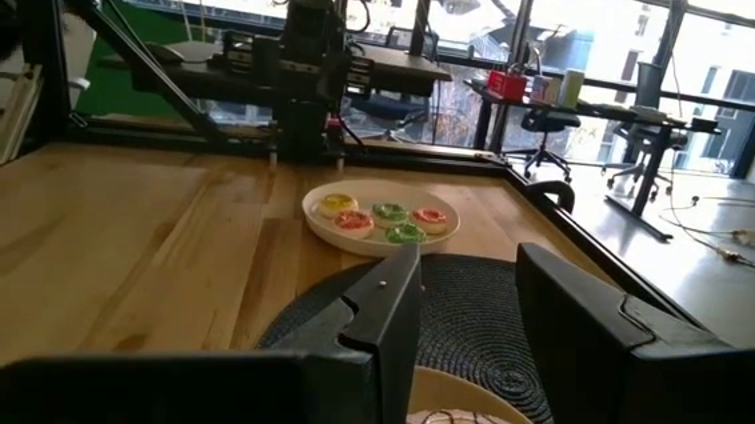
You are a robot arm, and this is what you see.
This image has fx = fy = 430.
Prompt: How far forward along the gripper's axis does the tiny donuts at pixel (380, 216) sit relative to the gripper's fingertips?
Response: Around 0.393 metres forward.

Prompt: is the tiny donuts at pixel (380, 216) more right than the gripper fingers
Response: No.

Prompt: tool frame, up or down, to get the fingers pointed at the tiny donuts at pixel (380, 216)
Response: Move down.

